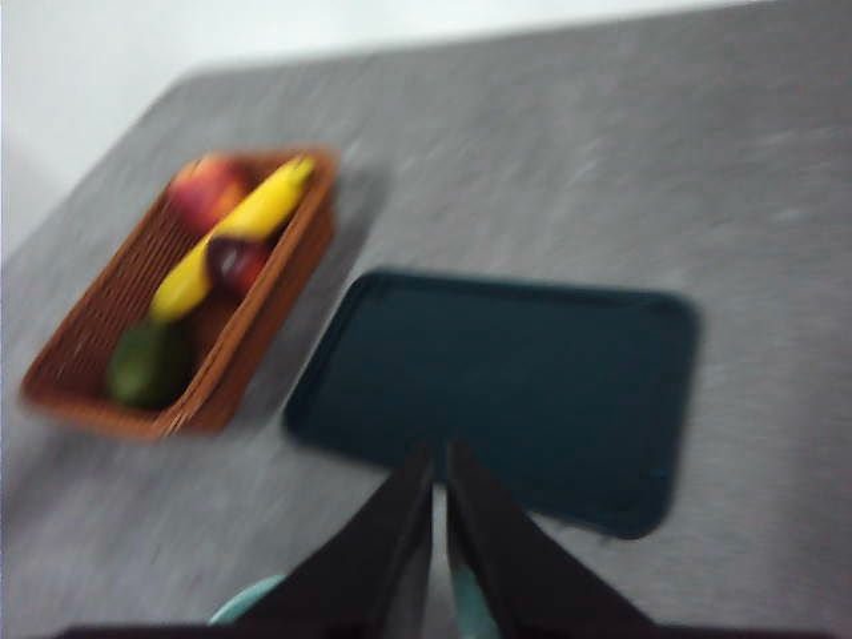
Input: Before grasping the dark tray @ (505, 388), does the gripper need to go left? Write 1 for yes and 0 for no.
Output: 0
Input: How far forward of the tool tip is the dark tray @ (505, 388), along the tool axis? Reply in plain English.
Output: The along-axis distance from the fingertips to the dark tray @ (505, 388) works out to 24.9cm.
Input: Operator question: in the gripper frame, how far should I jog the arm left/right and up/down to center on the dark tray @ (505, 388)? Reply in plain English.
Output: Aligning the claw with the dark tray @ (505, 388) in the gripper's own frame takes 4.5cm right and 11.5cm down.
